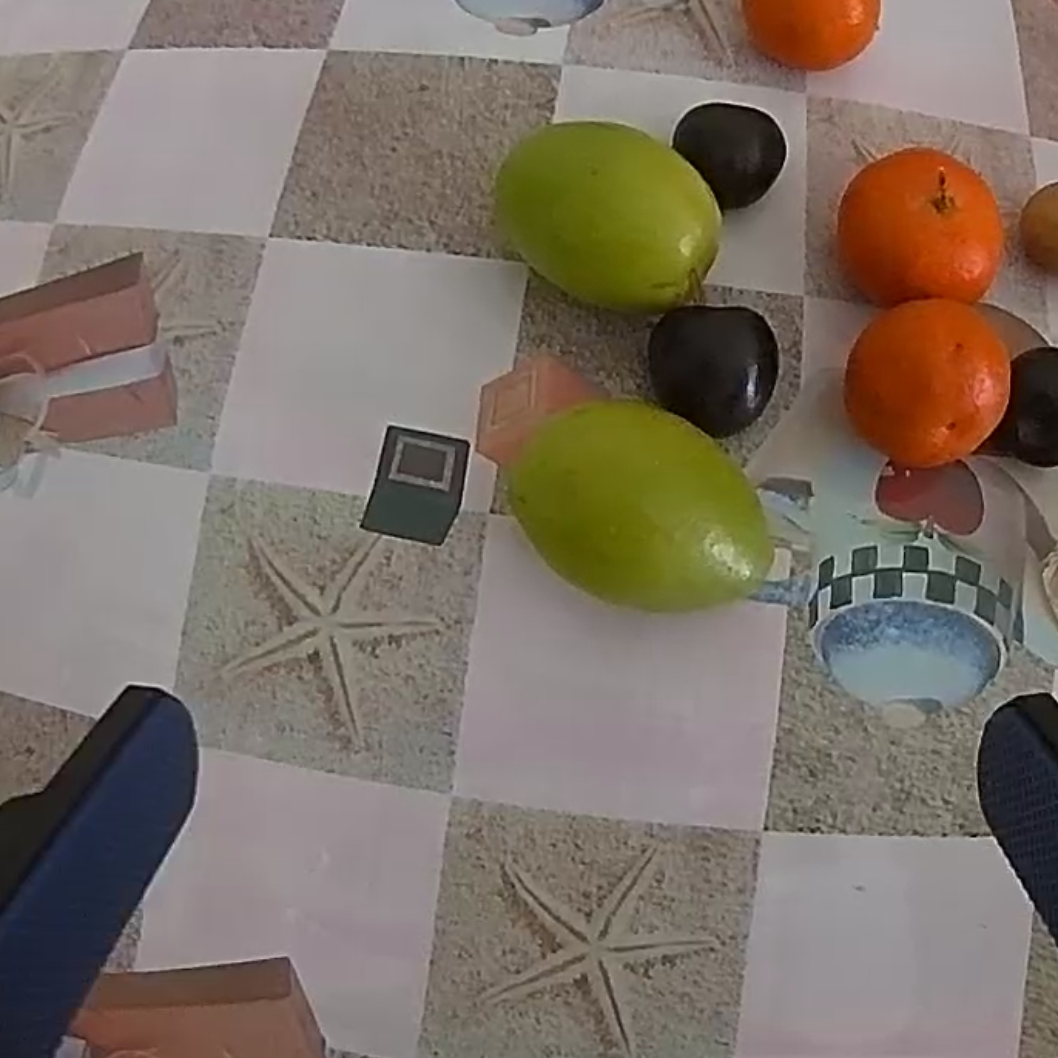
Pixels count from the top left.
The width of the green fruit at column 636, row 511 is 0.049 m.
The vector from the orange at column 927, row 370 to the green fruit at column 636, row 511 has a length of 0.066 m.
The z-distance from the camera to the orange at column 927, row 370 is 0.182 m.
